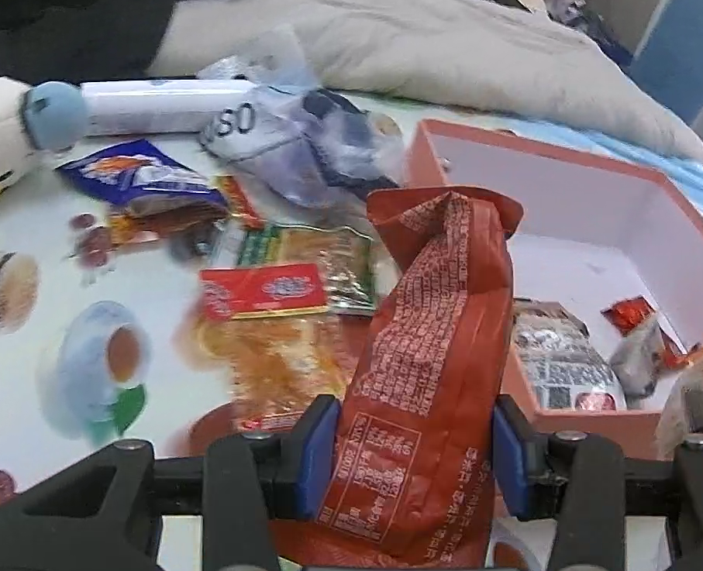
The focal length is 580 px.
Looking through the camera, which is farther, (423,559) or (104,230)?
(104,230)

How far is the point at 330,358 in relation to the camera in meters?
0.44

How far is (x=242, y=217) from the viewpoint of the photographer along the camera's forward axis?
539 millimetres

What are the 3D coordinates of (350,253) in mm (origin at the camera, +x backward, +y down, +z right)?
(-517, -28, -1)

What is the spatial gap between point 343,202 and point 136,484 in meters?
0.47

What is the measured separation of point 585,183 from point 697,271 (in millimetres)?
157

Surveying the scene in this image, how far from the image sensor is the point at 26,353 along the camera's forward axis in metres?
0.38

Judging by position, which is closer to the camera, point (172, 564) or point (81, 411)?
point (172, 564)

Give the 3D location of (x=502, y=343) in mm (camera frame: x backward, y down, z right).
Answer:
(-148, 15, 39)

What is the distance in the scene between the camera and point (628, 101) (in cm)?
91.9

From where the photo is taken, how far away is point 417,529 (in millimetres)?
127

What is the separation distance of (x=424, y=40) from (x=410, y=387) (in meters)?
0.81

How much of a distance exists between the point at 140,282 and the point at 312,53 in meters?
0.45

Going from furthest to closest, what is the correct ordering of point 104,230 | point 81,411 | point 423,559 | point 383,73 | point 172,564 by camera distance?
point 383,73
point 104,230
point 81,411
point 172,564
point 423,559

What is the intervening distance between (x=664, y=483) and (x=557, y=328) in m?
0.37

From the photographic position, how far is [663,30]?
1655 millimetres

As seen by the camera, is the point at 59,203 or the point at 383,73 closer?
the point at 59,203

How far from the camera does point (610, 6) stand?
1881 millimetres

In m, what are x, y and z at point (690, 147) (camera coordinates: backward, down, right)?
(-0.920, -0.257, 0.621)

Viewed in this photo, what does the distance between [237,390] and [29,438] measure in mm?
150

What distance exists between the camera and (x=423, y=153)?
0.50 meters

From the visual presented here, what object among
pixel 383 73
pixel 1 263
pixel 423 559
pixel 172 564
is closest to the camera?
pixel 423 559

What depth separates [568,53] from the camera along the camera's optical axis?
1.04 m
